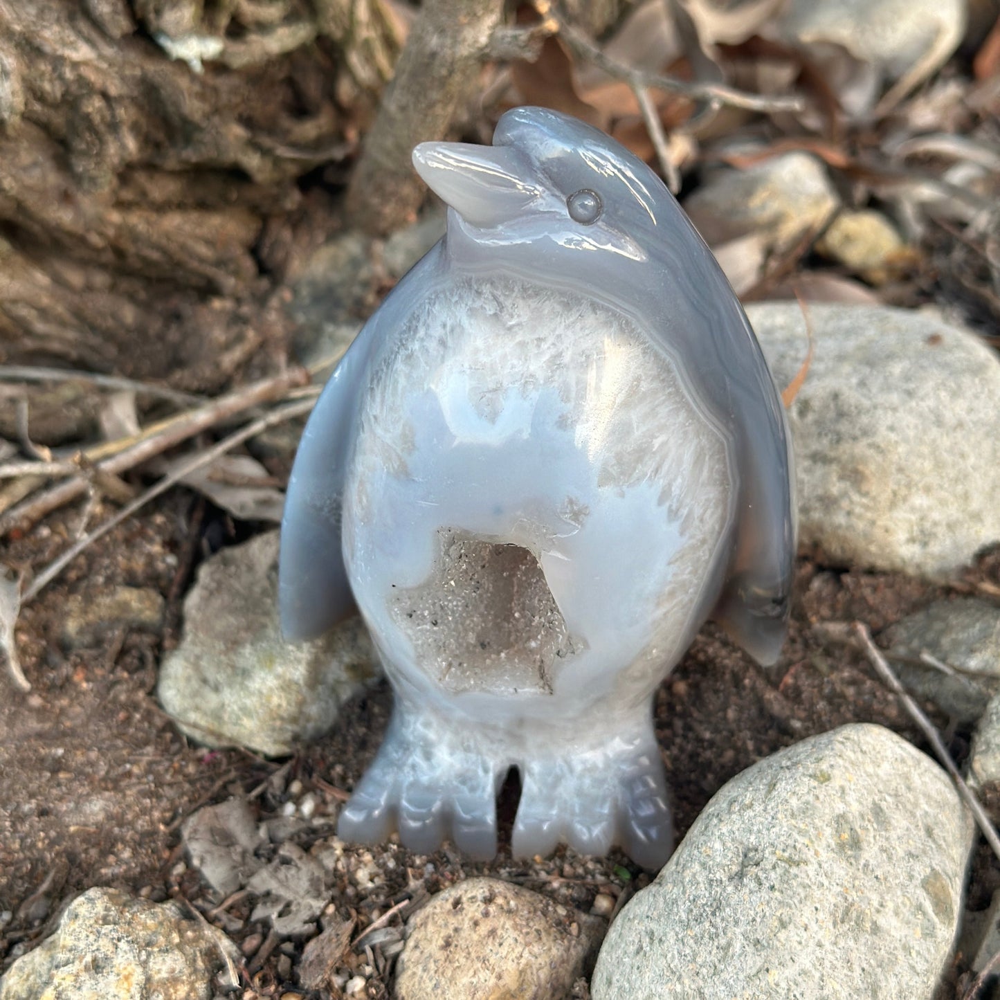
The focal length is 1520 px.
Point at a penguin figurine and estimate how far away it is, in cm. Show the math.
Position in the image: (543, 497)
Opposite edges: (489, 857), (585, 125)
Size in pixels = sqrt((585 - 489)**2 + (857 - 125)**2) = 738 px
Actual size ~ 10.9 cm
Distance from the camera = focal length * actual size / size in pixels = 1520 * 10.9 / 738 = 22.4 cm
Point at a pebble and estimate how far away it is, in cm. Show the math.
Position in the image: (256, 659)
Opposite edges: (192, 587), (320, 733)
Size in pixels = sqrt((320 - 192)**2 + (733 - 587)**2) = 194 px
Actual size ~ 3.4 cm
Distance from the camera = focal length * actual size / size in pixels = 1520 * 3.4 / 194 = 26.6 cm
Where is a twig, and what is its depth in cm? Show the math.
Position in the image: (166, 485)
Opposite edges: (22, 601), (312, 399)
Size in pixels = sqrt((312 - 22)**2 + (601 - 399)**2) = 353 px
Actual size ~ 6.6 cm
Distance from the camera = focal length * actual size / size in pixels = 1520 * 6.6 / 353 = 28.4 cm
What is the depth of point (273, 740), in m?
0.265
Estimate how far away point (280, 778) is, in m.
0.262
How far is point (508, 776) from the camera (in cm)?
26.2
